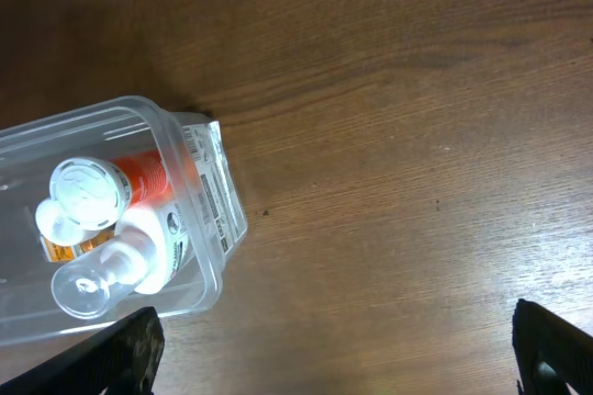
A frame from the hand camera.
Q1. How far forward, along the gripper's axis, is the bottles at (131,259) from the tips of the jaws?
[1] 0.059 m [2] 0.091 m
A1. 2

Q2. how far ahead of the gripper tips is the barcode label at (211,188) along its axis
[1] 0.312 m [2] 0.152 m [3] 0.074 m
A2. 2

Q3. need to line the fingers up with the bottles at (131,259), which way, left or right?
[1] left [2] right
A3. 1

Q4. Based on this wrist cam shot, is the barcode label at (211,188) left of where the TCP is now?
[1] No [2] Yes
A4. 2

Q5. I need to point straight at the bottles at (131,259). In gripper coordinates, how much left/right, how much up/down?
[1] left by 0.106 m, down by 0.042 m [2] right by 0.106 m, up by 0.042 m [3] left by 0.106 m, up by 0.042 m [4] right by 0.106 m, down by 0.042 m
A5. 1

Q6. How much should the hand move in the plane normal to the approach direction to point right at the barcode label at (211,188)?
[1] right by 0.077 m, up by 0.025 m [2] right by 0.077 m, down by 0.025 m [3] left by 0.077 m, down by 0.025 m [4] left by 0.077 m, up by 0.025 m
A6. 3

